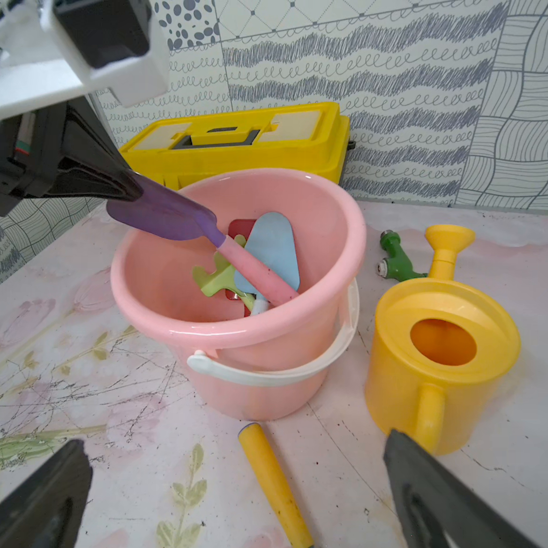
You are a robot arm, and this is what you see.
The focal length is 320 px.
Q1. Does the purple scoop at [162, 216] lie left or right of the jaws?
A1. left

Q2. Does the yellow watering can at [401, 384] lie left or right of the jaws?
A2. right

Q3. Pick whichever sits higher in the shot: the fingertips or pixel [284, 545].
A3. the fingertips

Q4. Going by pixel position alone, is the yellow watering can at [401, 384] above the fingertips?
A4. yes

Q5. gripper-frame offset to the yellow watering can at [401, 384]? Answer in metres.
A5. right by 0.128; down by 0.091; forward by 0.120

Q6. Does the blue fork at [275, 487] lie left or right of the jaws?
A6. right

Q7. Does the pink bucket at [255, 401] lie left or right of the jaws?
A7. right

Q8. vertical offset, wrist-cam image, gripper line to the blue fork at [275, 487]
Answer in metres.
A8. down by 0.190

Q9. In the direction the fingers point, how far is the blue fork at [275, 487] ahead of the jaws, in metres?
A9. 0.106

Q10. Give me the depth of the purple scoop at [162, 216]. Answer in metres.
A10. 0.271

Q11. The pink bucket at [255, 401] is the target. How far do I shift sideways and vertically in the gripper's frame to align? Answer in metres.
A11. right by 0.019; down by 0.144

